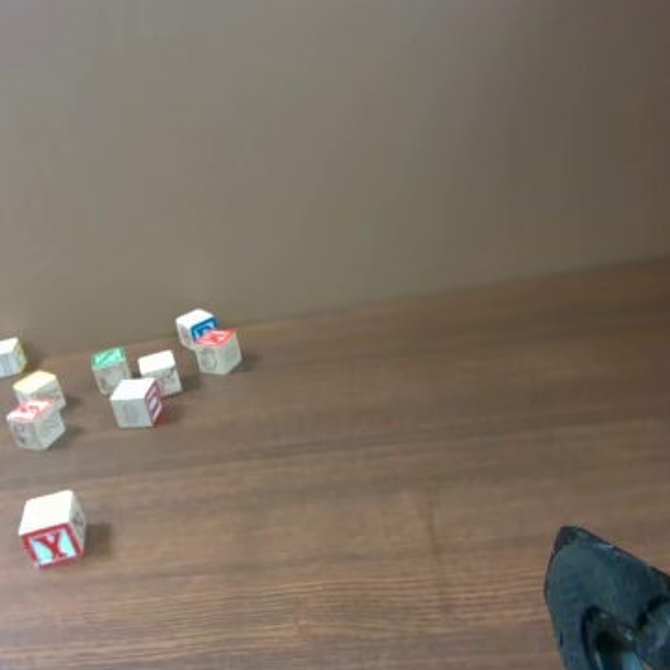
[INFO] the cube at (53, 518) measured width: 1.4 inches.
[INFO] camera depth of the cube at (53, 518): 14.4 inches.
